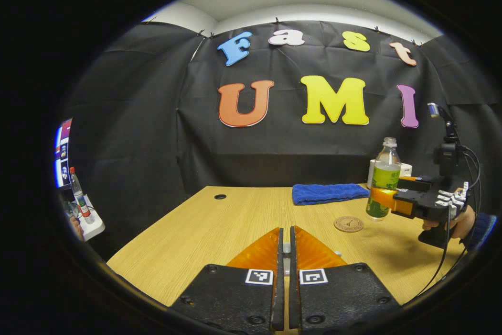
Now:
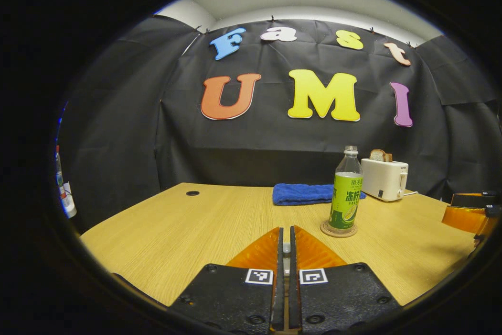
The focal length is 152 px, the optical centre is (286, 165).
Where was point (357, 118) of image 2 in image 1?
[366, 122]
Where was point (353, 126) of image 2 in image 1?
[362, 129]
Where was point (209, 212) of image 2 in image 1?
[241, 214]
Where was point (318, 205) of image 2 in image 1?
[332, 203]
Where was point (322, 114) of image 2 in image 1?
[333, 119]
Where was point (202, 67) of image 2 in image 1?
[213, 73]
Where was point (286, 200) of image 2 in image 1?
[305, 200]
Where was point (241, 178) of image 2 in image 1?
[263, 180]
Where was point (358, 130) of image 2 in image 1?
[367, 133]
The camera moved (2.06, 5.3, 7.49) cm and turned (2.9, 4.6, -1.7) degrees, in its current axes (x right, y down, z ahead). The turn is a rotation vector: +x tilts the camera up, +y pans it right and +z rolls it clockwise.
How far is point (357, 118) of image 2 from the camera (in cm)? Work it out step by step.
In image 1: (366, 122)
Lens distortion: too large to triangulate
Depth by eye: about 66.5 cm
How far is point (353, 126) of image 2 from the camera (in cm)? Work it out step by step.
In image 1: (362, 129)
Lens distortion: too large to triangulate
Depth by eye: about 67.1 cm
